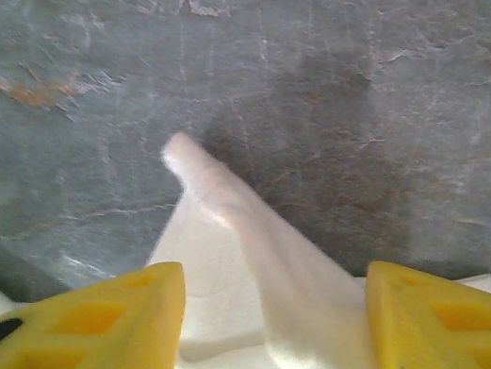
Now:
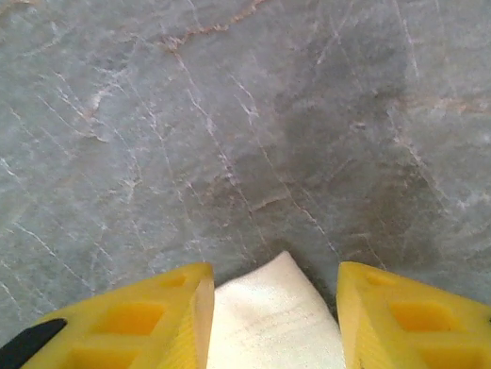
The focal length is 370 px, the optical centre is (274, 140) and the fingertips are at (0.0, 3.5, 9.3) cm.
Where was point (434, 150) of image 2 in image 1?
out of view
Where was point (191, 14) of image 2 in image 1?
out of view
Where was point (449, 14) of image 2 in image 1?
out of view
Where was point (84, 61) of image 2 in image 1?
[411, 18]
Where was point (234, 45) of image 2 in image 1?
out of view
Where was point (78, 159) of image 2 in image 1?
[338, 89]
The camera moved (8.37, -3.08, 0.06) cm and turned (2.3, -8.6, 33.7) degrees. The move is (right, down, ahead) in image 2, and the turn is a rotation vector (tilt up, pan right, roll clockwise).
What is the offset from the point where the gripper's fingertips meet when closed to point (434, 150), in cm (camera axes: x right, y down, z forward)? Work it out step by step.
In image 1: out of view, so can't triangulate
Depth ≈ 9.1 cm
Right of the camera = (x - centre x) · depth / focal length = (434 - 274) · 9.1 / 370 = 3.9 cm
Down from the camera = (y - centre y) · depth / focal length = (150 - 140) · 9.1 / 370 = 0.2 cm
Offset = (right, down, depth) - fingertips = (3.9, 0.2, 9.1) - (0.0, 3.5, 9.3) = (3.9, -3.3, -0.2) cm
Is that point where the fingertips would close? no
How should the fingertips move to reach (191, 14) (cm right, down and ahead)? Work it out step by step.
In image 1: out of view, so can't triangulate
Depth ≈ 9.6 cm
Right of the camera = (x - centre x) · depth / focal length = (191 - 274) · 9.6 / 370 = -2.2 cm
Down from the camera = (y - centre y) · depth / focal length = (14 - 140) · 9.6 / 370 = -3.3 cm
Offset = (right, down, depth) - fingertips = (-2.2, -3.3, 9.6) - (0.0, 3.5, 9.3) = (-2.2, -6.8, 0.3) cm
Is that point where the fingertips would close? no
